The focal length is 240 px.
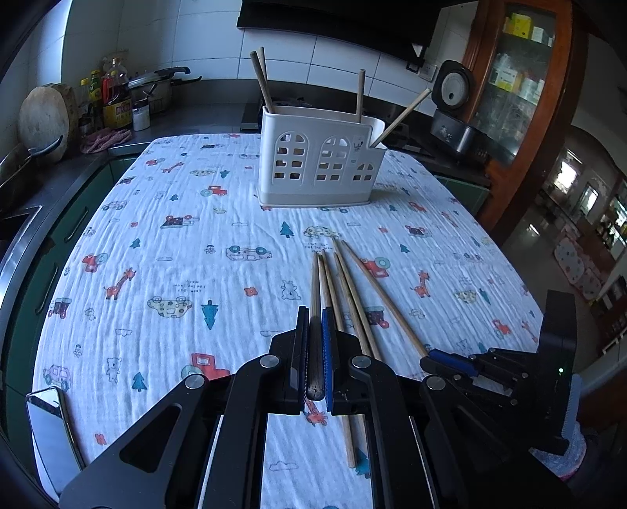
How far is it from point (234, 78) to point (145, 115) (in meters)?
0.48

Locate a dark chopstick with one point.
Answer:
(315, 297)

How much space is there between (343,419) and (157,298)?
21.9 centimetres

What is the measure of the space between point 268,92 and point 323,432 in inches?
14.04

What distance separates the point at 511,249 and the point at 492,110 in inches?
34.57

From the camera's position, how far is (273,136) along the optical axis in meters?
0.28

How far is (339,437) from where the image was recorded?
0.519 ft

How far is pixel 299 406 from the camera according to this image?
6.2cm

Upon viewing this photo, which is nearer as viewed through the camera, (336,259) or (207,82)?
(336,259)

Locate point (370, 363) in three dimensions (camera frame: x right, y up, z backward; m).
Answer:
(0.018, -0.037, -0.073)

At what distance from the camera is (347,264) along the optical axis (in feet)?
0.99

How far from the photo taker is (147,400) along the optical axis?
14.1 centimetres

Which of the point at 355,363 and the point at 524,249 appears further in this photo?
the point at 524,249

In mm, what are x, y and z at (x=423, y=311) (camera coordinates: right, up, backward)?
(131, -72, -269)

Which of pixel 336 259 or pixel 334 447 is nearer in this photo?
pixel 334 447

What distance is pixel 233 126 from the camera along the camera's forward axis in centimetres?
65.2

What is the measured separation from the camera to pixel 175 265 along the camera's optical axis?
24.8cm

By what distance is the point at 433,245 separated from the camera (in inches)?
14.66
